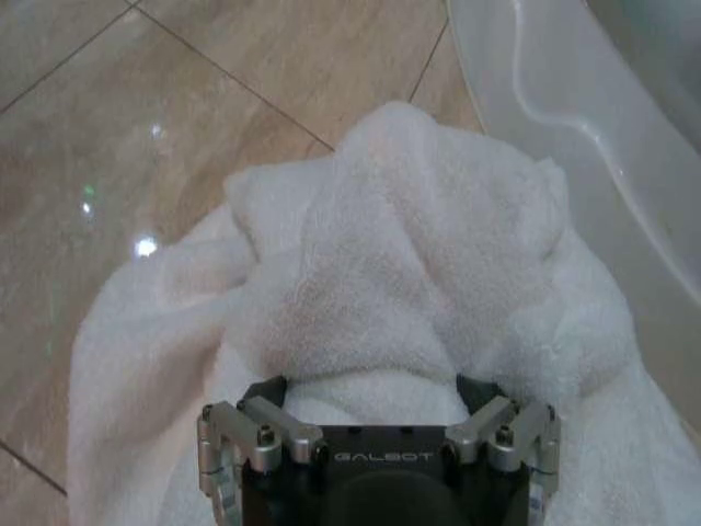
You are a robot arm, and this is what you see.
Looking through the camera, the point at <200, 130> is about 409mm away.
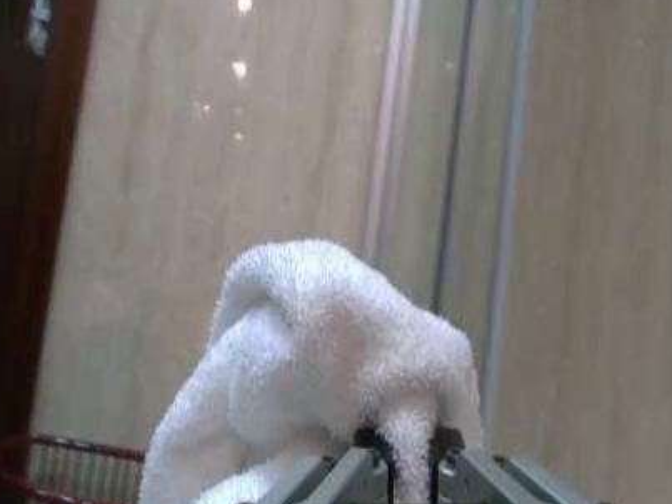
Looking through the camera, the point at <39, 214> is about 888mm away.
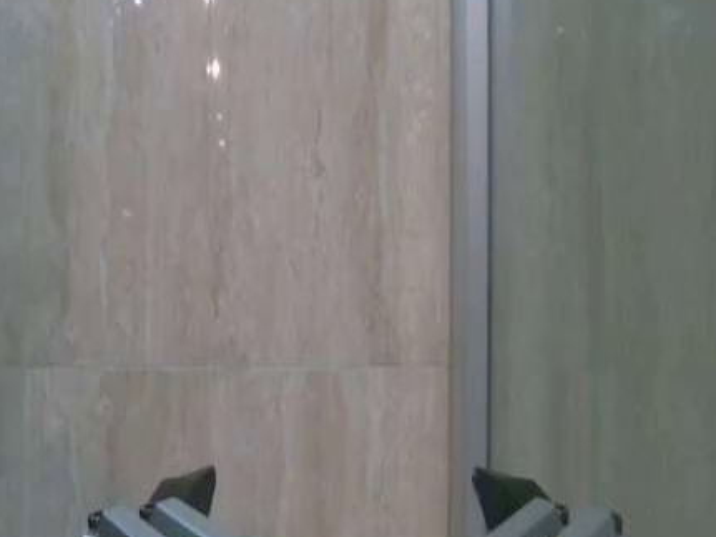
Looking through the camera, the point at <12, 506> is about 487mm away.
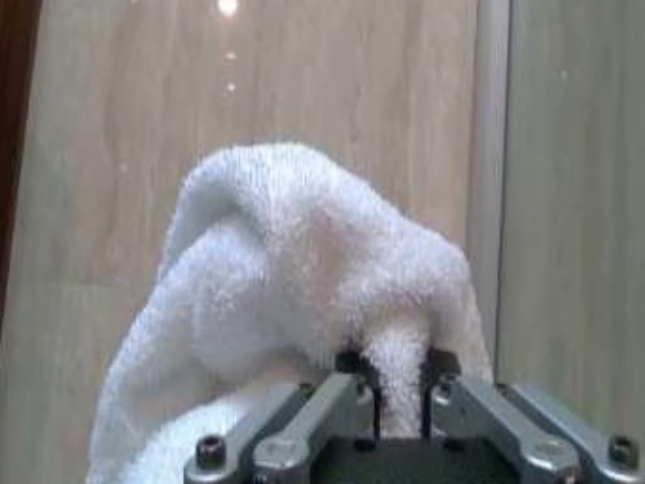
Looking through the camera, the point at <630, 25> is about 458mm away.
